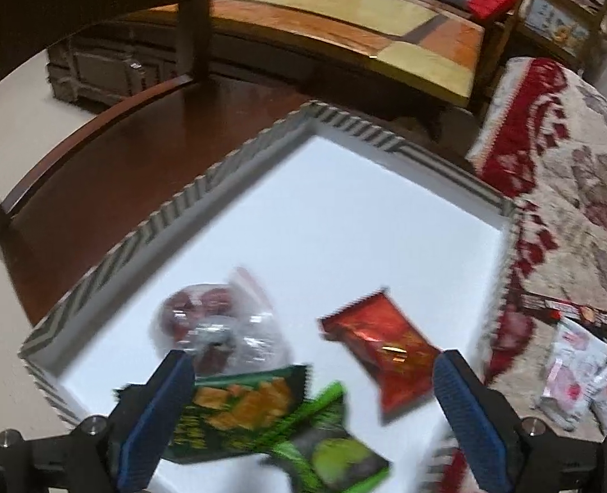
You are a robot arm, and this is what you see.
[request] Quick one: depth of pixel [463, 406]?
[reply] 0.083 m
[request] farther from camera: pixel [92, 334] than pixel [498, 200]? Return a boolean.
[reply] false
[request] Looking at this photo, what's the depth of pixel [108, 189]?
[reply] 0.274 m
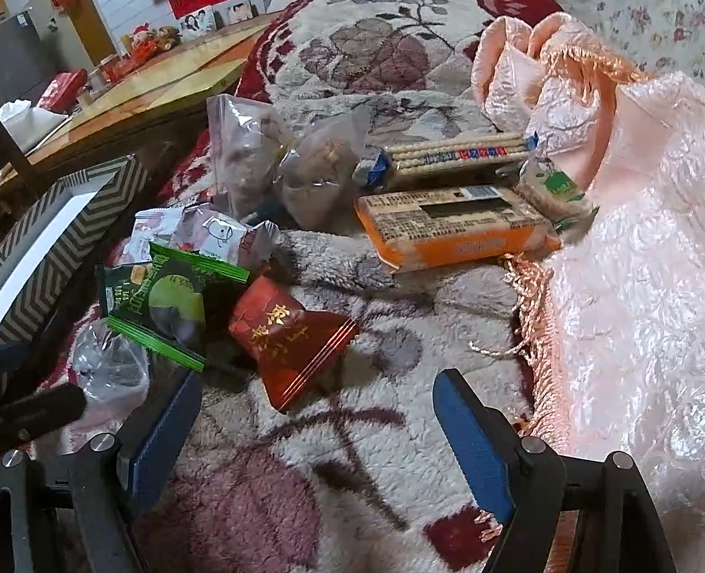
[request] Quick one: depth of pixel [259, 163]?
[reply] 0.199 m
[request] farther from camera: pixel [534, 273] than pixel [532, 110]? Return a boolean.
[reply] false
[request] Looking at this photo, what's the depth of pixel [541, 38]?
[reply] 0.218 m
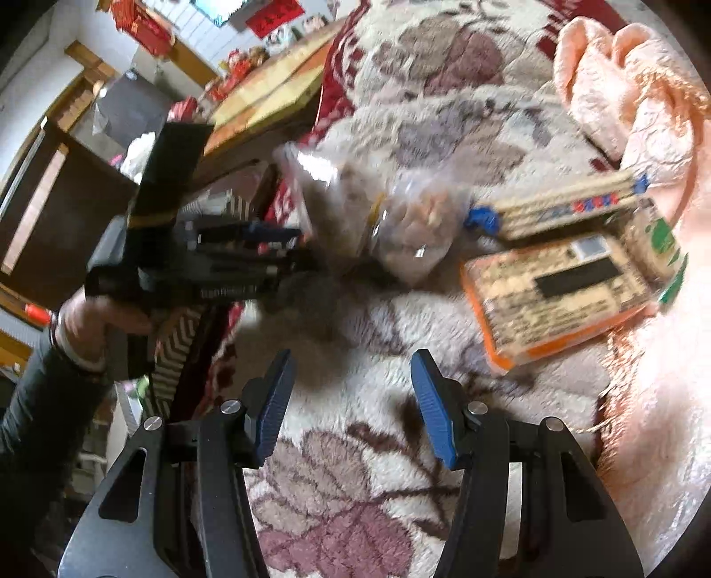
[request] Quick one: depth of pixel [436, 110]?
[reply] 0.228 m
[request] farther from camera: pixel [430, 470] than pixel [145, 345]? Return a boolean.
[reply] false
[request] Looking at this photo, what's the depth of pixel [284, 151]?
[reply] 0.156 m
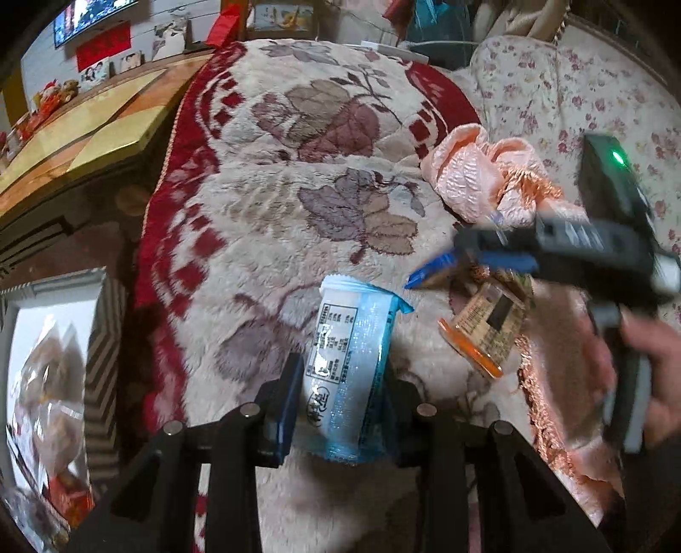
[request] Quick one: depth of pixel [516, 329]?
[reply] 0.188 m
[request] farther from camera: pixel [181, 328] than pixel [366, 417]? Return a boolean.
[reply] true
[request] Looking at this photo, what's the depth of pixel [249, 397]?
[reply] 0.144 m
